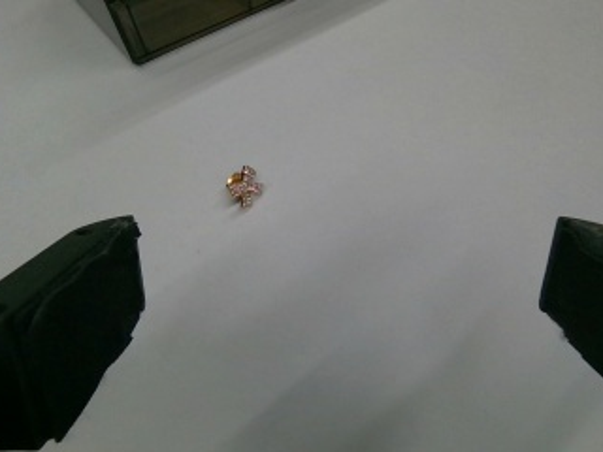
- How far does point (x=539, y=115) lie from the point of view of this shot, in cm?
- 19.1 cm
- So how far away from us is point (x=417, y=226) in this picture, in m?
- 0.164 m
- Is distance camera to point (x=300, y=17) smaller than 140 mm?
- No
